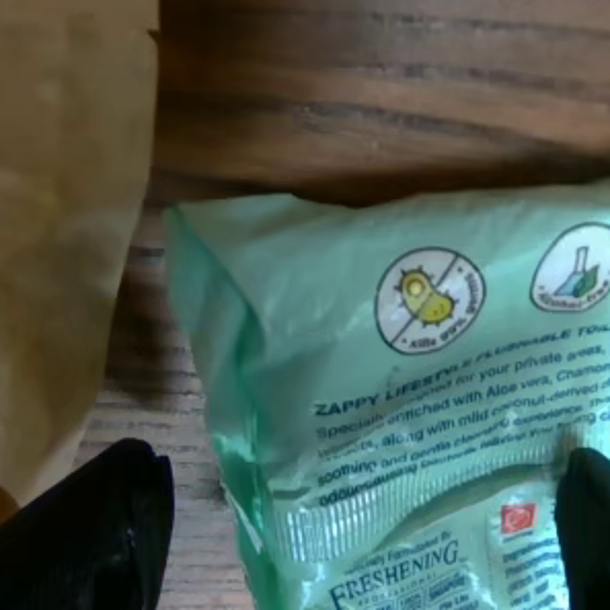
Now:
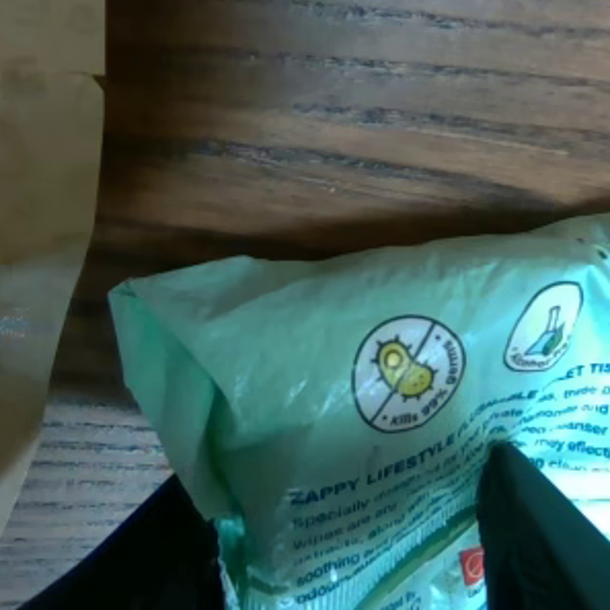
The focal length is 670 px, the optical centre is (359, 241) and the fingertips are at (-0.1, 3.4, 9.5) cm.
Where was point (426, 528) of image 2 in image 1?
[461, 466]
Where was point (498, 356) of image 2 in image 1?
[523, 293]
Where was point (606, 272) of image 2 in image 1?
out of view
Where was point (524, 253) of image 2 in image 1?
[554, 196]
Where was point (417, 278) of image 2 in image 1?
[445, 213]
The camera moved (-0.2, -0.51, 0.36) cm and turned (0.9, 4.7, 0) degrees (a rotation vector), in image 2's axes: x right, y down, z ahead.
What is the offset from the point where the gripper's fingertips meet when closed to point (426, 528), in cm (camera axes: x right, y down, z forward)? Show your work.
Same point in image 1: (461, 466)
Lens distortion: small
Without the rotation = (461, 466) rotated by (-0.9, -4.7, 0) degrees = (406, 476)
Parallax in y = 476 − 528 = -52 px
Pixels from centre = 476 − 241 = 235 px
Depth = (focal length × move down − pixels from centre × move ahead) / parallax = (670 × (-0.51) − 235 × 0.36) / (-52) = (-341.7 − 84.6) / (-52) = -426.3 / (-52) = 8.2 cm
Right of the camera = (x − centre x) × depth / focal length = (426 − 359) × 8.2 / 670 = 0.8 cm
Down from the camera = (y − centre y) × depth / focal length = (528 − 241) × 8.2 / 670 = 3.5 cm
From the fingertips = (right, down, depth) − fingertips = (0.8, 3.5, 8.2) − (-0.1, 3.4, 9.5) = (0.9, 0.1, -1.3) cm
Between the fingers? yes
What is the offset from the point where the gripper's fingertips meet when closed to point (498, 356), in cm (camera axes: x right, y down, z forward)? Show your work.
Same point in image 1: (523, 293)
Lens distortion: small
Without the rotation = (523, 293) rotated by (-0.9, -4.7, 0) degrees = (466, 303)
Parallax in y = 303 − 356 = -53 px
Pixels from centre = 303 − 241 = 62 px
Depth = (focal length × move down − pixels from centre × move ahead) / parallax = (670 × (-0.51) − 62 × 0.36) / (-53) = (-341.7 − 22.32) / (-53) = -364.02 / (-53) = 6.9 cm
Right of the camera = (x − centre x) × depth / focal length = (498 − 359) × 6.9 / 670 = 1.4 cm
Down from the camera = (y − centre y) × depth / focal length = (356 − 241) × 6.9 / 670 = 1.2 cm
From the fingertips = (right, down, depth) − fingertips = (1.4, 1.2, 6.9) − (-0.1, 3.4, 9.5) = (1.5, -2.2, -2.6) cm
Between the fingers? no
